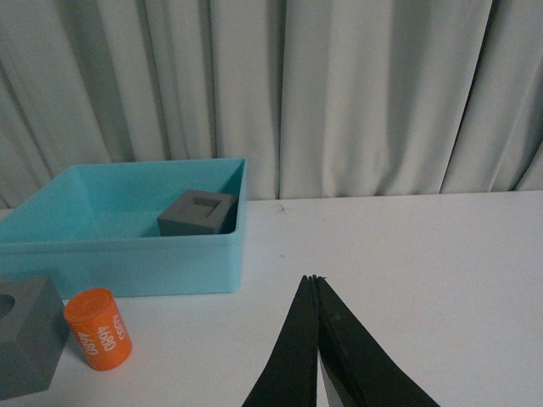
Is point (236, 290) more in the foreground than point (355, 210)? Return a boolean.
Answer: True
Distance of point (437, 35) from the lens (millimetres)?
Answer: 498 mm.
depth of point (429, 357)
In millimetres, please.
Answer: 370 mm.
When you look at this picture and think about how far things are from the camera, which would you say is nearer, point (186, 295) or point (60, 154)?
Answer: Point (186, 295).
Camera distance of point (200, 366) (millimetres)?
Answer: 367 mm.
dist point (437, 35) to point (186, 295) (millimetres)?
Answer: 524 mm.
